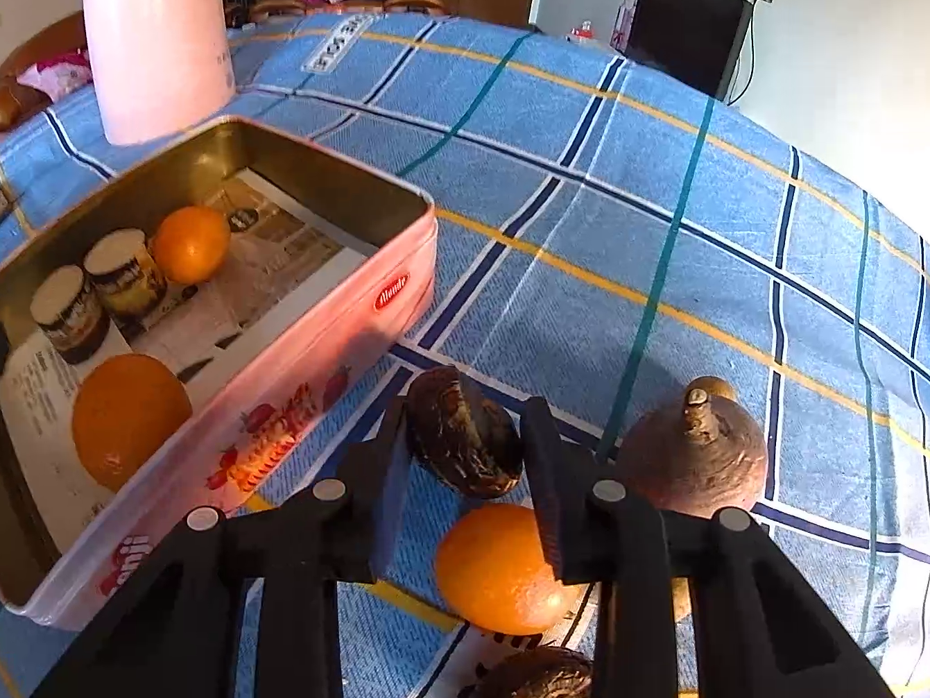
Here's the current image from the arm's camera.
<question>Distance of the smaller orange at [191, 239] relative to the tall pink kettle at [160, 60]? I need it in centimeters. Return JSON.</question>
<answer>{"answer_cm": 22}</answer>
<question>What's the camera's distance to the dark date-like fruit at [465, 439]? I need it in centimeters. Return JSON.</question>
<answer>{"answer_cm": 10}</answer>
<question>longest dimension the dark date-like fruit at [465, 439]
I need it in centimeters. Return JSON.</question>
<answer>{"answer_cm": 4}</answer>
